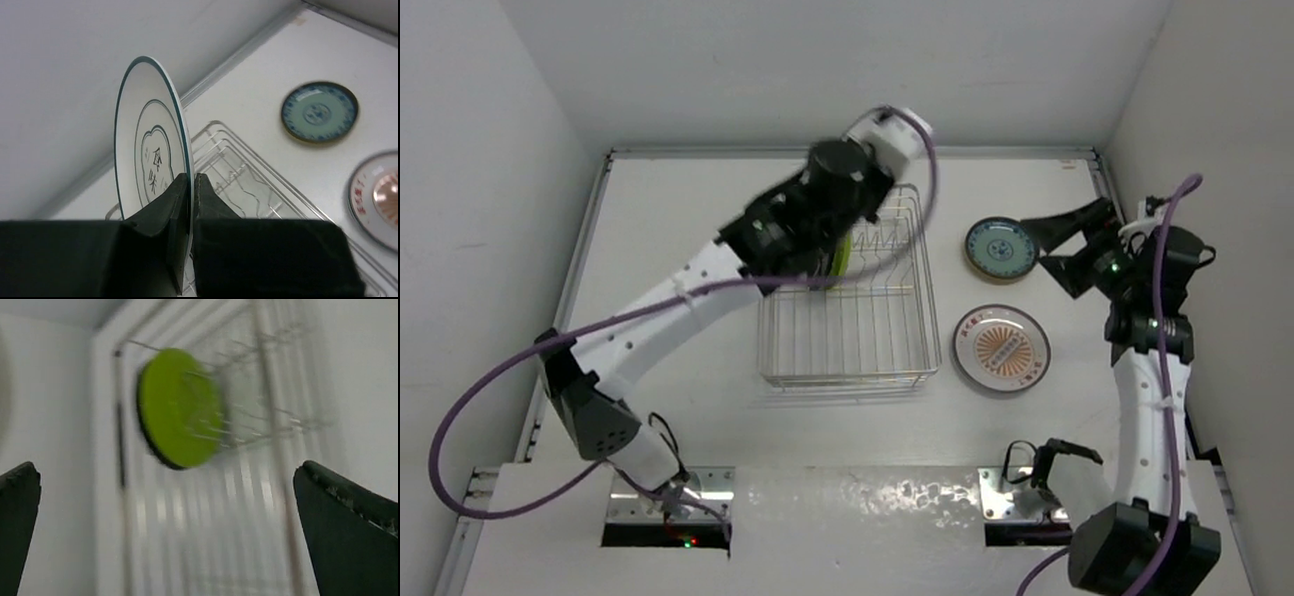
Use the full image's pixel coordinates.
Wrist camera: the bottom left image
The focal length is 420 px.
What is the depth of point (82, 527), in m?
1.029
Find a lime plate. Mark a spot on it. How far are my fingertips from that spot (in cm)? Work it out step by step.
Where the fingertips would meet: pixel (161, 468), depth ≈ 14.9 cm
Lime plate: pixel (180, 408), depth ≈ 47.8 cm
Ahead = object depth - fingertip depth = 47.8 - 14.9 = 32.9 cm
Right of the fingertips ≈ 1.7 cm
Down from the fingertips ≈ -1.8 cm
Straight-line distance = √(ahead² + right² + down²) = √(32.9² + 1.7² + (-1.8)²) = 33.0 cm
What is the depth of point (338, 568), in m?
0.109
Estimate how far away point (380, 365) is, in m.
0.380
